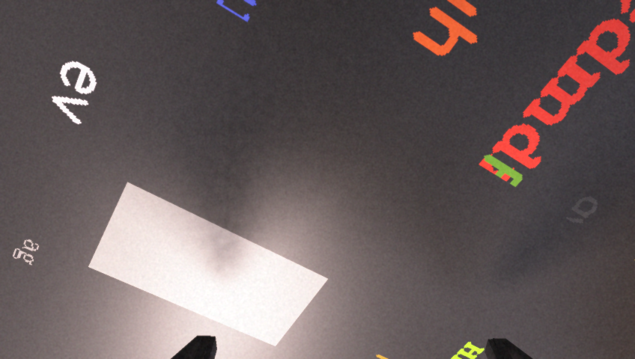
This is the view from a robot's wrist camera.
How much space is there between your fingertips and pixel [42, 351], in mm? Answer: 96 mm
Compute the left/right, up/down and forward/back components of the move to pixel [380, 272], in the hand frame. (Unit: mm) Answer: 9 mm right, 13 mm up and 13 mm forward
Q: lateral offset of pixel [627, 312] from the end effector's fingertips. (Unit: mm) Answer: 82 mm right
